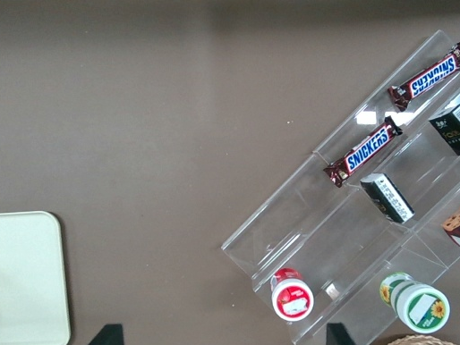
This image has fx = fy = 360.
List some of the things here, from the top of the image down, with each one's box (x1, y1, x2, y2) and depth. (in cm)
- brown candy bar: [324, 116, 402, 187], 53.0 cm
- small black box: [361, 173, 414, 223], 45.2 cm
- white red-labeled bottle: [270, 268, 314, 322], 41.3 cm

